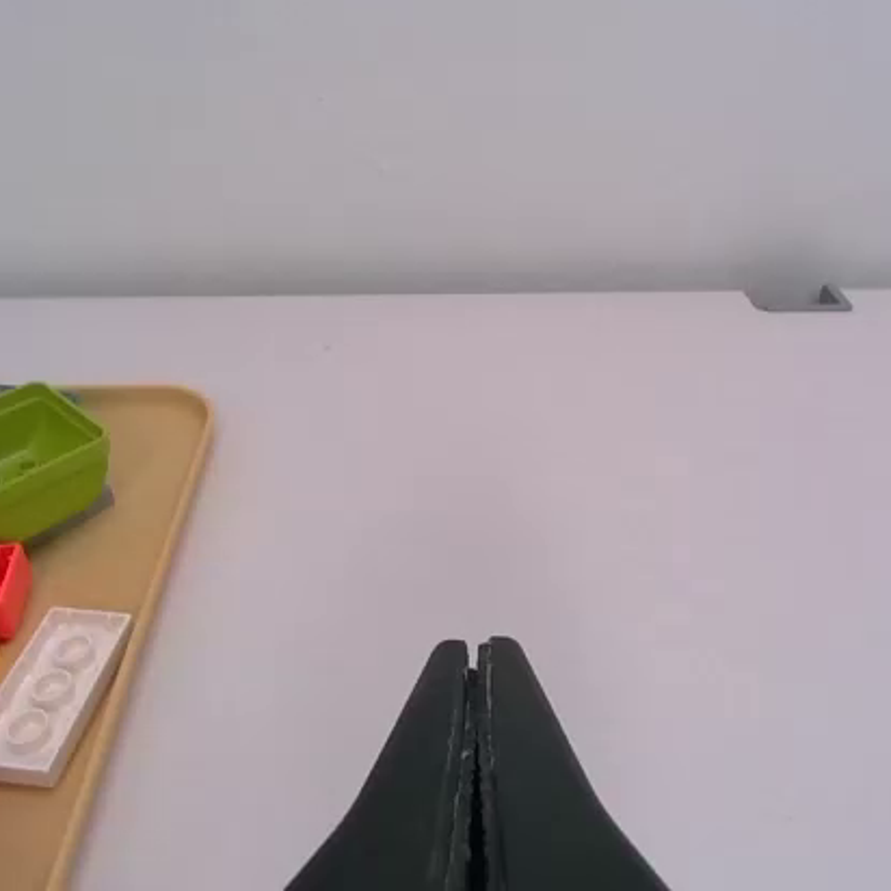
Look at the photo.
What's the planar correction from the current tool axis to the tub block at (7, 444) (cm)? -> left by 21.0 centimeters; down by 12.2 centimeters
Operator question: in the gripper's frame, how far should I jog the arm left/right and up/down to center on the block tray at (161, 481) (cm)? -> left by 14.5 centimeters; down by 14.5 centimeters
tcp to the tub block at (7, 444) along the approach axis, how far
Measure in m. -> approx. 0.261 meters
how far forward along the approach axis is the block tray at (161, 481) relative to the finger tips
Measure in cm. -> approx. 26.6 centimeters
